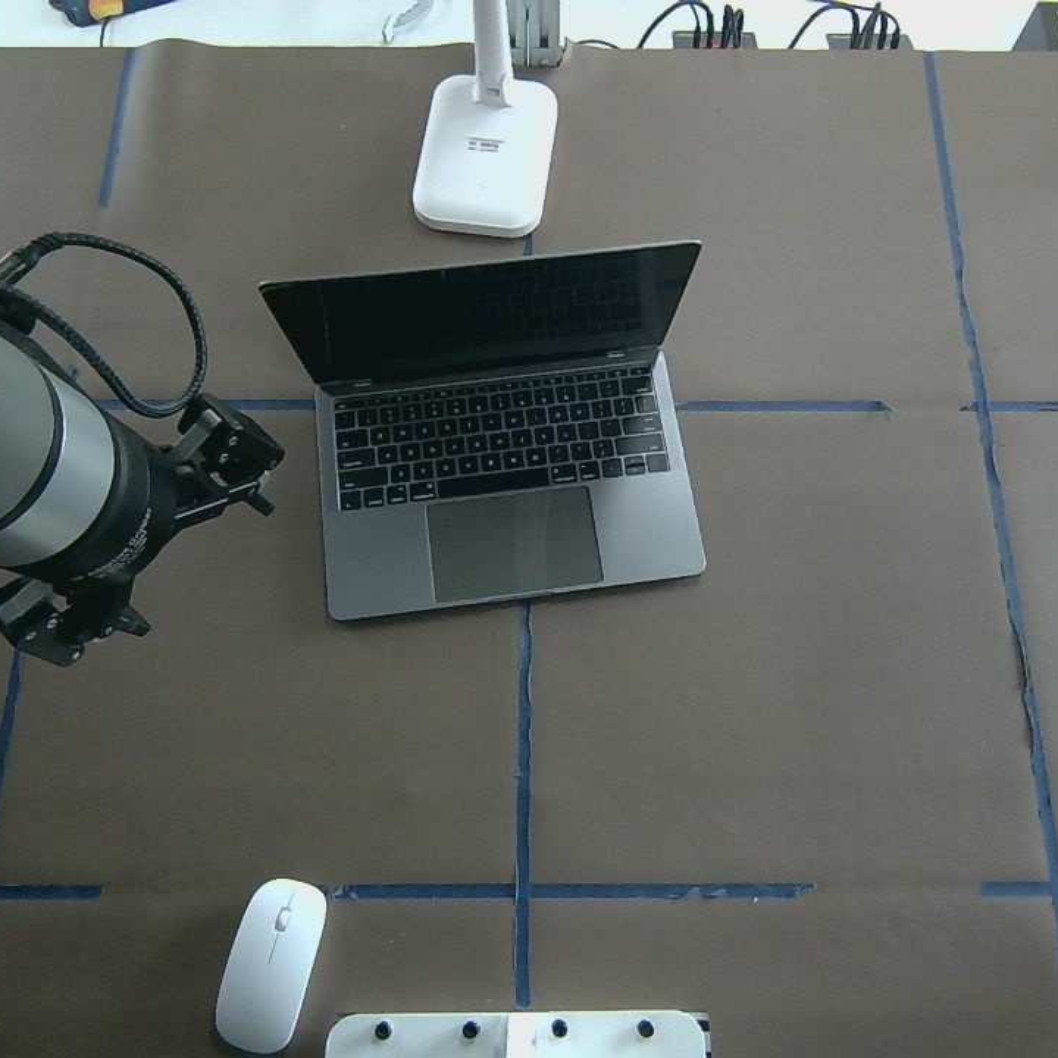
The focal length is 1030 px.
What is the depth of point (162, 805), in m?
0.775
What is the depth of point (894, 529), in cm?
86.0
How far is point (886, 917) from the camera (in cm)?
75.4
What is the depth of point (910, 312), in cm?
93.5
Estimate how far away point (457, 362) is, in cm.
89.9
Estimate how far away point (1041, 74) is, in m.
1.031
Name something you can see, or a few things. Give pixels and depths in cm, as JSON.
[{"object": "grey laptop", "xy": [409, 371], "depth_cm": 89.5}, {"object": "white desk lamp", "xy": [484, 162], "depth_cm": 96.6}]
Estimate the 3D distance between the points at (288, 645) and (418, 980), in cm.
27.1
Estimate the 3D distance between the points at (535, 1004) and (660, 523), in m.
0.377
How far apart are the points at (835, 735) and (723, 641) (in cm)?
11.1
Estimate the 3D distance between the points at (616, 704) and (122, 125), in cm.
73.2
